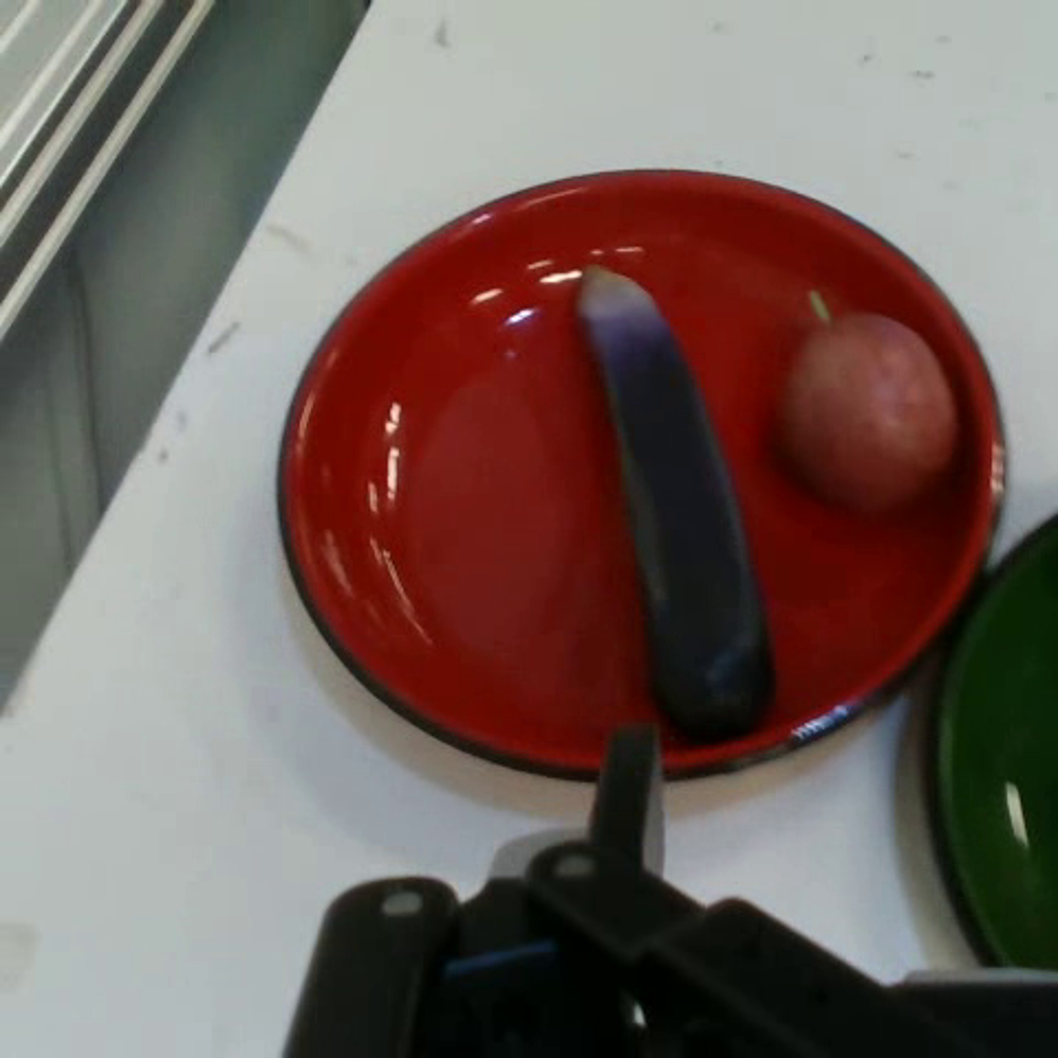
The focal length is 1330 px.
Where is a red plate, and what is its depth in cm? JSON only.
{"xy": [457, 541], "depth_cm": 46.9}
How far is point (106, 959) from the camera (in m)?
0.402
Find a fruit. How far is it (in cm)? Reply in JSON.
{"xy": [869, 428], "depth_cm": 42.6}
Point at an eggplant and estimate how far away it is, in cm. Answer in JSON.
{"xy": [708, 629], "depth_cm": 40.7}
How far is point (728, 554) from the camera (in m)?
0.419
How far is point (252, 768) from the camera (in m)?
0.432
